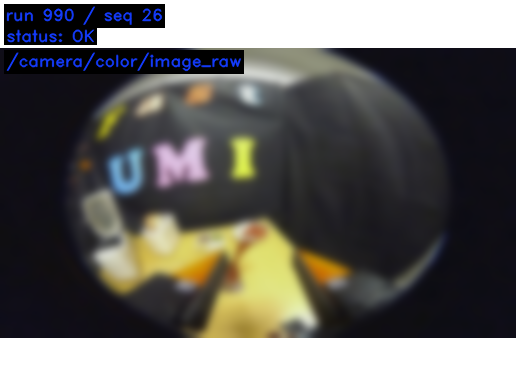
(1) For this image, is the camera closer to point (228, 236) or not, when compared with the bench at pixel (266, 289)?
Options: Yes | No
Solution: No
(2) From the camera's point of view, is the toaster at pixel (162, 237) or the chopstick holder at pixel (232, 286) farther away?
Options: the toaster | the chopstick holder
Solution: the toaster
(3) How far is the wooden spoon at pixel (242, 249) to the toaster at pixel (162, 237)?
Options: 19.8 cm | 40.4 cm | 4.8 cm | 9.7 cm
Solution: 40.4 cm
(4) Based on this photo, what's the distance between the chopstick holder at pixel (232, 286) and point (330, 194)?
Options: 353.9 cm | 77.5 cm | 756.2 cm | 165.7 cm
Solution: 77.5 cm
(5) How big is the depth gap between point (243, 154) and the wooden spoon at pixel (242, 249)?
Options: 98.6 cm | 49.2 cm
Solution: 49.2 cm
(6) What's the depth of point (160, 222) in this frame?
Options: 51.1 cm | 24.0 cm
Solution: 51.1 cm
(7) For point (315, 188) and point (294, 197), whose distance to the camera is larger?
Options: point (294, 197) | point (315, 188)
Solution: point (294, 197)
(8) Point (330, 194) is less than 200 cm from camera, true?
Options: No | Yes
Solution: Yes
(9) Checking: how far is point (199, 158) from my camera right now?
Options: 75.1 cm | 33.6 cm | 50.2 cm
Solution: 75.1 cm
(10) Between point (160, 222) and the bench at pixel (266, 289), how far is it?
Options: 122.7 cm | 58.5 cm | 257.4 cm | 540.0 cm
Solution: 58.5 cm
